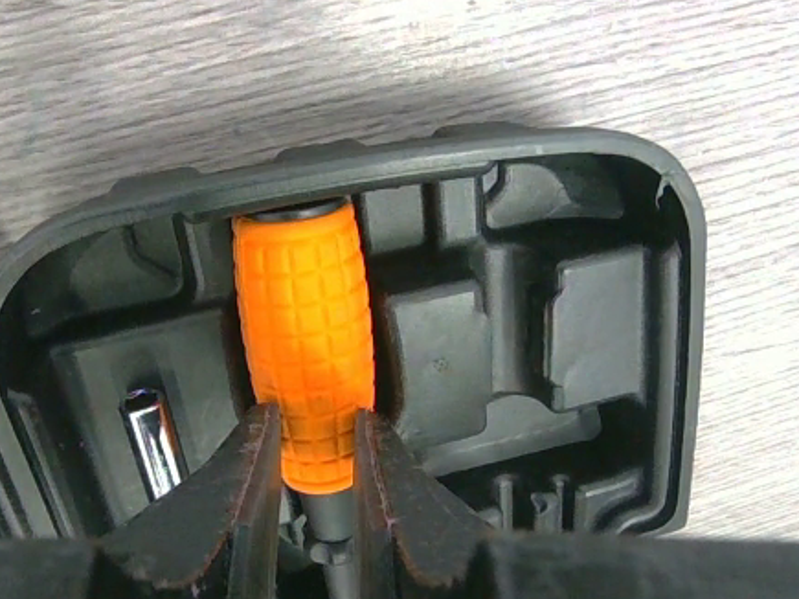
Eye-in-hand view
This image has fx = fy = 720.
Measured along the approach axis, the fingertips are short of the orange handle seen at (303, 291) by 1.1 cm.
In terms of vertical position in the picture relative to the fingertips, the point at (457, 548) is further down.
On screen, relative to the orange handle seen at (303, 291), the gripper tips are lower.
